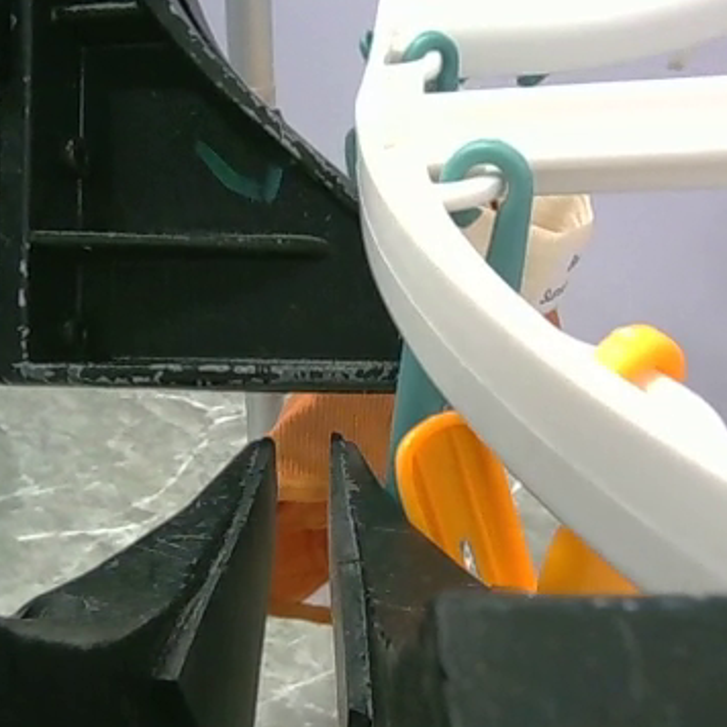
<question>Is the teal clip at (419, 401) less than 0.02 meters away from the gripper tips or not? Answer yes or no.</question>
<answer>No.</answer>
